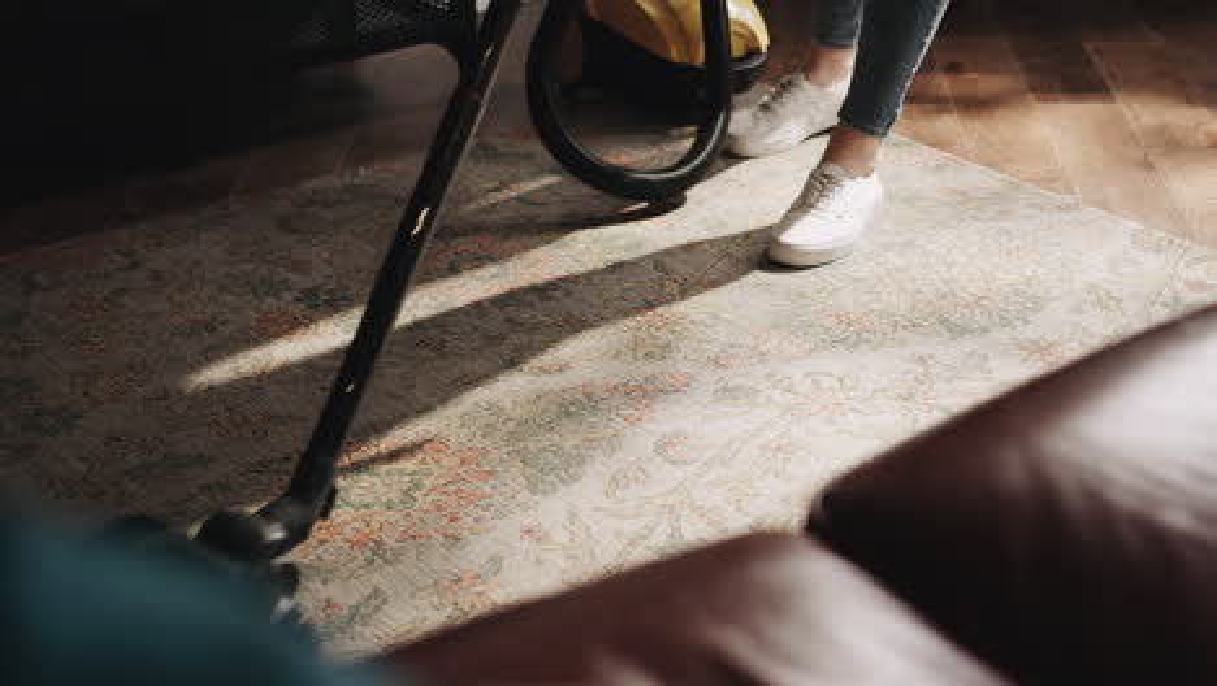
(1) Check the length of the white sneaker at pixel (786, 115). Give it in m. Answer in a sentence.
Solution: The maximum extent of the white sneaker at pixel (786, 115) is roughly 0.24 meters.
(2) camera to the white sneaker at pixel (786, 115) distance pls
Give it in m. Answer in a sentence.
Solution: The depth of the white sneaker at pixel (786, 115) is 3.07 meters.
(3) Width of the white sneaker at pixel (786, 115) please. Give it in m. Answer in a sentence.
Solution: The white sneaker at pixel (786, 115) is approximately 0.11 meters in width.
